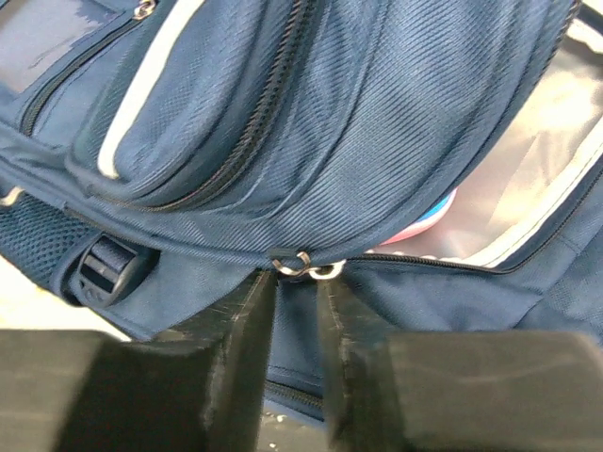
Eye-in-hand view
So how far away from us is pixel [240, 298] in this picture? 103 millimeters.
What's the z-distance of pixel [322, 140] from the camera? 105 millimeters.
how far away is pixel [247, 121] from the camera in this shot 104 millimeters.
